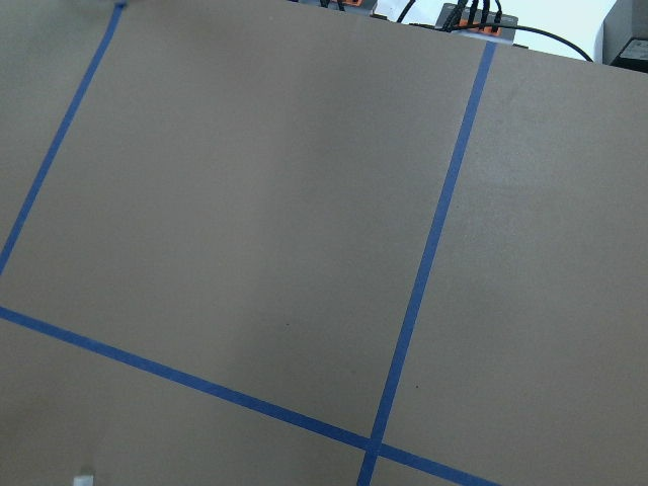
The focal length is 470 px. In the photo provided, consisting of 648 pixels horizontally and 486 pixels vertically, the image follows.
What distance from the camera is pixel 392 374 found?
1.317ft

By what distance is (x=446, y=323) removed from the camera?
408 millimetres

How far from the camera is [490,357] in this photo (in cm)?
39.7

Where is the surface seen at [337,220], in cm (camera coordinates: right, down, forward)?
(1.3, -2.0, 44.0)

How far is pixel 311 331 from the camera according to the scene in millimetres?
417

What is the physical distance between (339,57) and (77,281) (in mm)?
343

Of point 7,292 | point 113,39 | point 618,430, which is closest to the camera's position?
point 618,430

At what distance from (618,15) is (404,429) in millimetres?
518

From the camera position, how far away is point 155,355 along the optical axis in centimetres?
42.5

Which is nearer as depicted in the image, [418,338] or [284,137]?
[418,338]

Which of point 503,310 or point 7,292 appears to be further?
point 7,292

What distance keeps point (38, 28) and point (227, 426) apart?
48.6 cm

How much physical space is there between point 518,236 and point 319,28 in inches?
11.55

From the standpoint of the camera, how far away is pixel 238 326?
424 millimetres

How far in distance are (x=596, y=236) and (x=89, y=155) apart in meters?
0.496

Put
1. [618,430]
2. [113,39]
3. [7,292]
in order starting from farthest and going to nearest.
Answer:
1. [113,39]
2. [7,292]
3. [618,430]

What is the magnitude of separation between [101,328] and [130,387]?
0.203 ft

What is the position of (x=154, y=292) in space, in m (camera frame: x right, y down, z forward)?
(-0.160, 0.048, 0.440)

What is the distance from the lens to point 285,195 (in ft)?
1.479

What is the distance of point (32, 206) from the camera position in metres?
0.474

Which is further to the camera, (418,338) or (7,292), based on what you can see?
(7,292)

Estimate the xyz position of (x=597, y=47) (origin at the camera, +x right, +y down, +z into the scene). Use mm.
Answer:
(330, -235, 562)

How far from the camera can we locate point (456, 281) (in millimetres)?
415
